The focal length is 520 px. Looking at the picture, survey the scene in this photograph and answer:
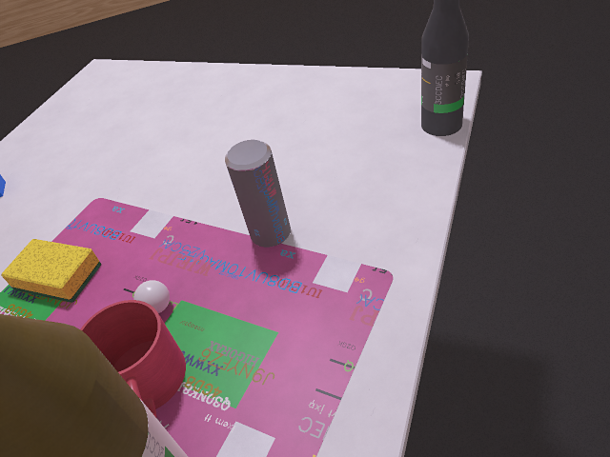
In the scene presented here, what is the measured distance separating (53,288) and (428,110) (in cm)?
54.7

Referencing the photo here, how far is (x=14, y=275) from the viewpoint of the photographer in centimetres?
64.4

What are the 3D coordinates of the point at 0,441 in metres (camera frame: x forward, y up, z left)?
(0.251, -0.103, 0.148)

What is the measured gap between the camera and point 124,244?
700 mm

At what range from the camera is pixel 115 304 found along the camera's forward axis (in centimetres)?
52.6

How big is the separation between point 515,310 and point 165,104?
3.475ft

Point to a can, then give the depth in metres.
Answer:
[258,192], 0.584 metres

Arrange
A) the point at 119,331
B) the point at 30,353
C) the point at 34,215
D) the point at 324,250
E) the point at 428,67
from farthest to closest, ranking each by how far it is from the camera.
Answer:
1. the point at 34,215
2. the point at 428,67
3. the point at 324,250
4. the point at 119,331
5. the point at 30,353

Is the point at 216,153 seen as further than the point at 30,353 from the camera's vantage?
Yes

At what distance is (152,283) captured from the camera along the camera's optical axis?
59.1cm

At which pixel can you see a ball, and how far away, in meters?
[153, 294], 0.582 meters

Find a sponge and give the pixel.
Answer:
(51,269)

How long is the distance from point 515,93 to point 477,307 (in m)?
1.09

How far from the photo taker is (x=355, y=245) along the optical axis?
0.64 meters

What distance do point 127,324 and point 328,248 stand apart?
0.809ft

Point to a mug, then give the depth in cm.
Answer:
[131,341], 56.8 cm

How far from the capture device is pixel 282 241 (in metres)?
0.65

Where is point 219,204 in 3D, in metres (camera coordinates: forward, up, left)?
(0.728, 0.034, 0.120)

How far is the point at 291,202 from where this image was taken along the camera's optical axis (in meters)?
0.71

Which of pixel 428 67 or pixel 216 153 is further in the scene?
pixel 216 153

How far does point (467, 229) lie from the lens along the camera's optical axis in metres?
1.65
